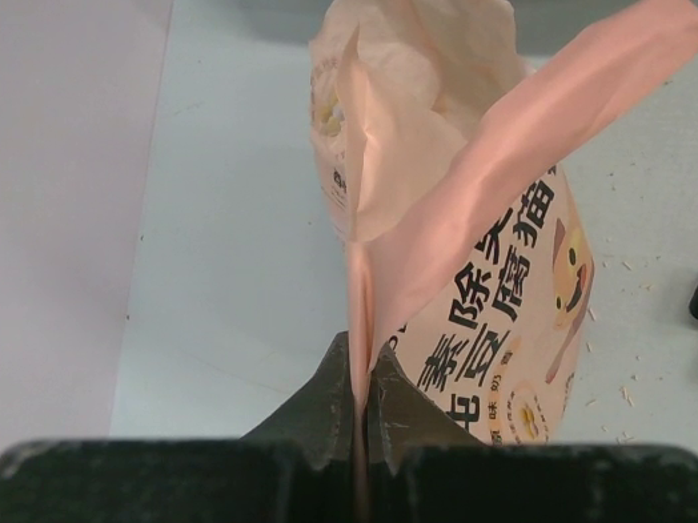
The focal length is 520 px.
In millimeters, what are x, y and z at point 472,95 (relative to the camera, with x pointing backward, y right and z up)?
(-172, 41, 55)

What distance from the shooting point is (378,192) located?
0.14 m

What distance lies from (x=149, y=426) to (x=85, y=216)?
9.23 inches

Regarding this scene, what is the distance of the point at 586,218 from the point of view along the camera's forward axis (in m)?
0.34

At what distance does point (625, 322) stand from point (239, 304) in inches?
13.25

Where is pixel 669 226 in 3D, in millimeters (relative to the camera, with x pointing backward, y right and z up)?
(-317, 201, 22)

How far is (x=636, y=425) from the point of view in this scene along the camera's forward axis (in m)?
0.32

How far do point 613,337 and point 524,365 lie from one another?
0.15 metres

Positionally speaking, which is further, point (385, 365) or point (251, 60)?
point (251, 60)

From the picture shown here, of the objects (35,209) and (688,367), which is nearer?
(688,367)

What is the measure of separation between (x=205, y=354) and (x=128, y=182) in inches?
8.08

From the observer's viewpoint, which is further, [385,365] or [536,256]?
[536,256]

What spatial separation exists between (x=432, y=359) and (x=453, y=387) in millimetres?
21

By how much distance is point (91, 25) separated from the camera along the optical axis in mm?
504

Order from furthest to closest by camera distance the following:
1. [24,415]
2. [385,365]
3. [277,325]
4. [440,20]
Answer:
[24,415] > [277,325] > [440,20] > [385,365]

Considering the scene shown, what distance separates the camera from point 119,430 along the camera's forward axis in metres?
0.60

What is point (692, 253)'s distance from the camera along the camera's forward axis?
31.0 cm

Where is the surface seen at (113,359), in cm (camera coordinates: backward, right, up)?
(-59.6, -26.7, -11.2)

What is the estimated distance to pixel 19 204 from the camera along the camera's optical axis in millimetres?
482

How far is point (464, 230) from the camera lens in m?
0.09

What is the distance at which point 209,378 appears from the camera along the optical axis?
1.723 ft

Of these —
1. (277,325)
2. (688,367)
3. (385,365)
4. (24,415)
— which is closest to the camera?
(385,365)

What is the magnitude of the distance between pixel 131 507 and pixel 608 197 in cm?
36.0
